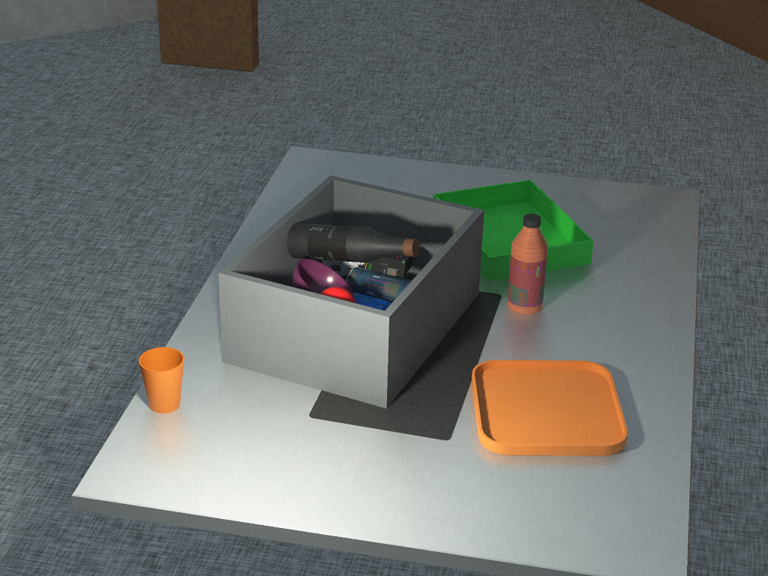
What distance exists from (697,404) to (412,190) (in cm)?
100.5

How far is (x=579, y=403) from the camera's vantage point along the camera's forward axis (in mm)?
2291

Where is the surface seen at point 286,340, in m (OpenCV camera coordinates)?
(-0.155, 0.083, 2.295)

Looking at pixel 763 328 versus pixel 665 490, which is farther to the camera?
pixel 763 328

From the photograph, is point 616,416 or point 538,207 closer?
point 616,416

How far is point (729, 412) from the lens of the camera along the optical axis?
3.45m

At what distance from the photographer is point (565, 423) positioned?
2.24 m

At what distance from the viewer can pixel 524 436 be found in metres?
2.21

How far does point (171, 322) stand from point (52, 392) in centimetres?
41.1

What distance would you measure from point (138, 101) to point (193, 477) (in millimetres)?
3081

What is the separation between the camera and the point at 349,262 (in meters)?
2.57

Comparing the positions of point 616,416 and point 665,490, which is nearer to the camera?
point 665,490

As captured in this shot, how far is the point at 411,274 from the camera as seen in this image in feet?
8.58

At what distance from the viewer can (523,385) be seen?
91.78 inches

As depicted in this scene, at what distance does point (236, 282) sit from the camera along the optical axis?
7.494 feet

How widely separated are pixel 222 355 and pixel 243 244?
1.332 feet

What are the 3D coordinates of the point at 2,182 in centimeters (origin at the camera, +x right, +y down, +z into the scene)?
(-117.7, -32.5, 442.7)
